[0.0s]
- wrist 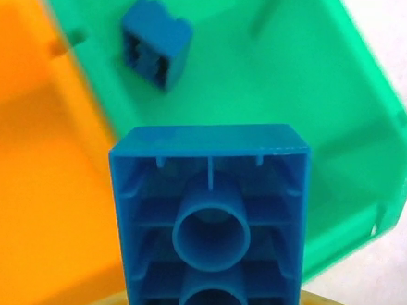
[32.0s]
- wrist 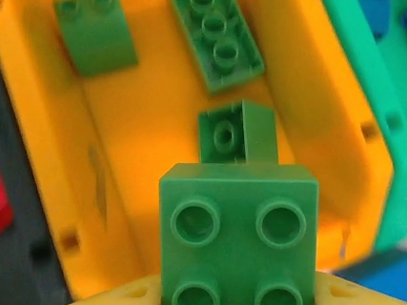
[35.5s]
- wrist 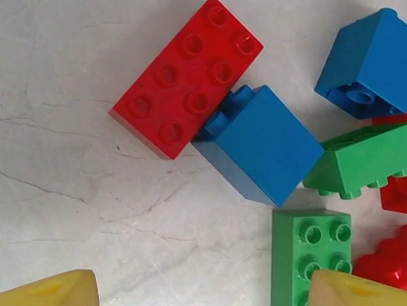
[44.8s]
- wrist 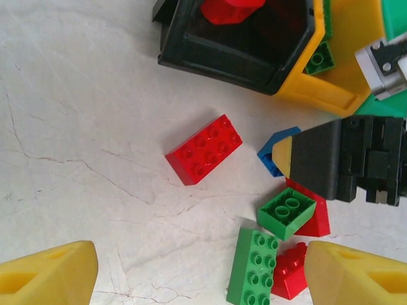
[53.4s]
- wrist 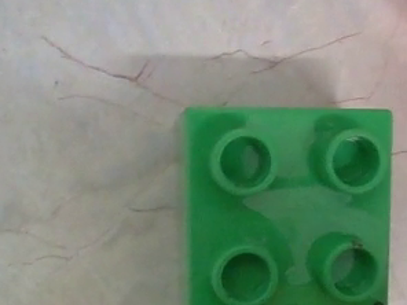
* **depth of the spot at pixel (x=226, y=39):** 97 millimeters
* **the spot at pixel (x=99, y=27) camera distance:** 94 millimeters
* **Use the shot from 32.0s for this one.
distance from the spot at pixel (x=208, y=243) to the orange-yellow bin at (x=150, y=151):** 138 millimeters
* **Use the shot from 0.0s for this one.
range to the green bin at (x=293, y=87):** 218 millimeters
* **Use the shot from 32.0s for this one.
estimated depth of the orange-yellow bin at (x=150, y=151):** 205 millimeters
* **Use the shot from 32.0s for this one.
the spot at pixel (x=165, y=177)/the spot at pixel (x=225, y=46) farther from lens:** The spot at pixel (x=225, y=46)
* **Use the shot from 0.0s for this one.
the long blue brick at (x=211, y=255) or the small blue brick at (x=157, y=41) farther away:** The small blue brick
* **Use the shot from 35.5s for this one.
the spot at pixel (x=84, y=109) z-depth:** 161 millimeters
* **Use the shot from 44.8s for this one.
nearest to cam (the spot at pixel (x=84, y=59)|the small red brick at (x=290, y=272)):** The spot at pixel (x=84, y=59)
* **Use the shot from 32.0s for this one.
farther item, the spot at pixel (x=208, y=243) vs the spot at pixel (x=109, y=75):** The spot at pixel (x=109, y=75)
